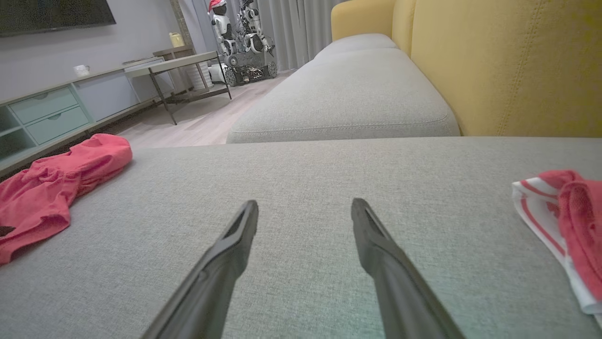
> Estimate depth: point [454, 213].
Looks like 0.181m.
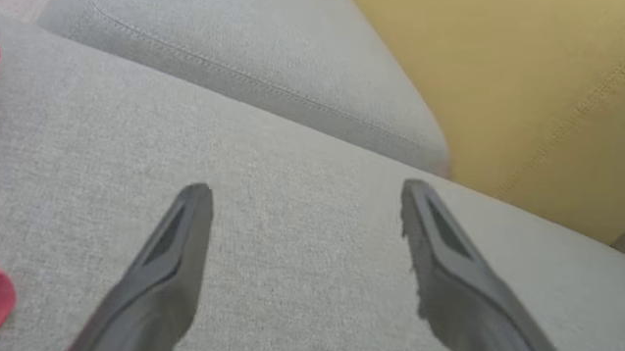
> Estimate depth: point [430, 75].
Looks like 0.870m.
